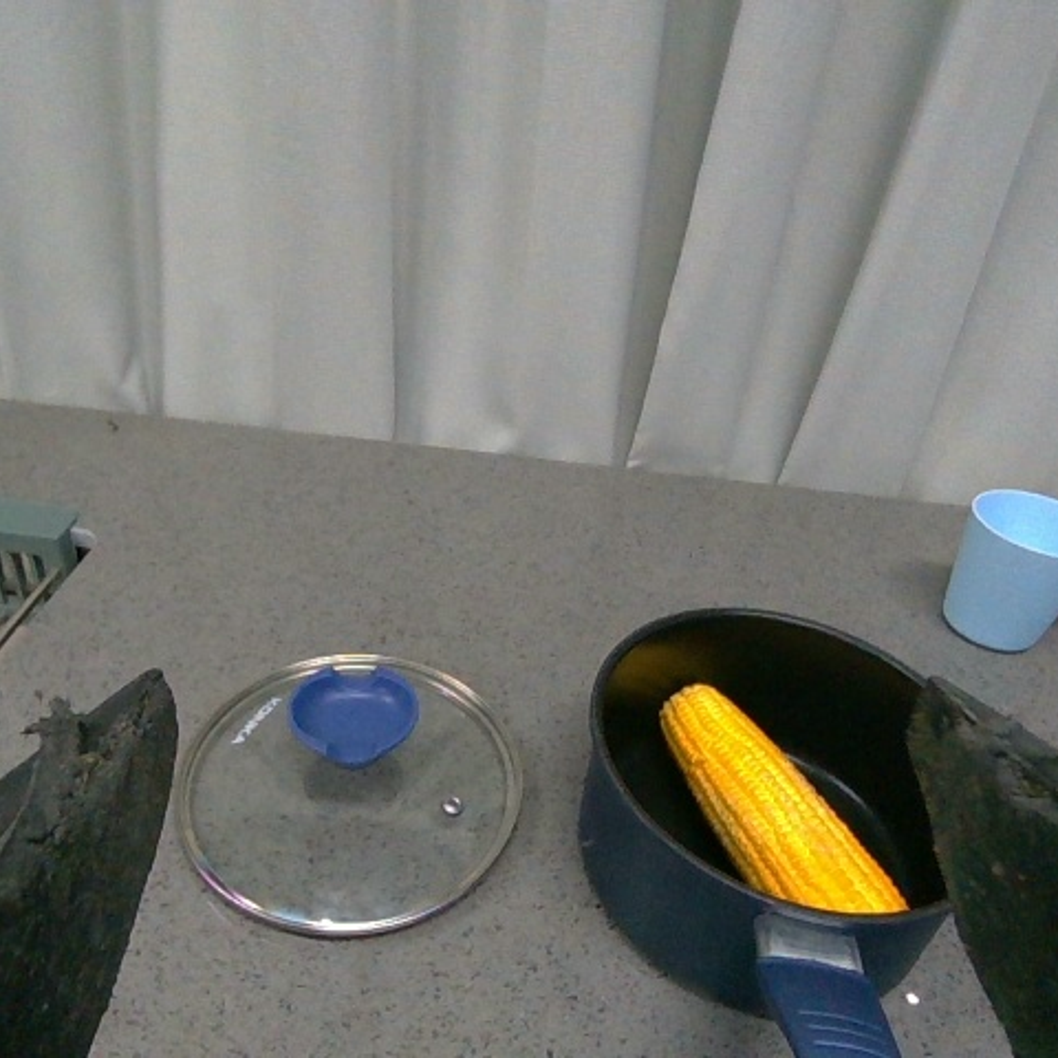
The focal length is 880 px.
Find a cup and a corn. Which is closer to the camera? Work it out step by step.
Cup: at (1032, 549), depth ≈ 51.3 cm
Corn: at (792, 847), depth ≈ 35.3 cm
Comparison: 35.3 < 51.3
Answer: corn
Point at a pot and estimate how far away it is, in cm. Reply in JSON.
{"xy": [825, 693], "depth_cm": 43.8}
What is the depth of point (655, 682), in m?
0.439
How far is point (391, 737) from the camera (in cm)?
40.8
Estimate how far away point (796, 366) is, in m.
0.682
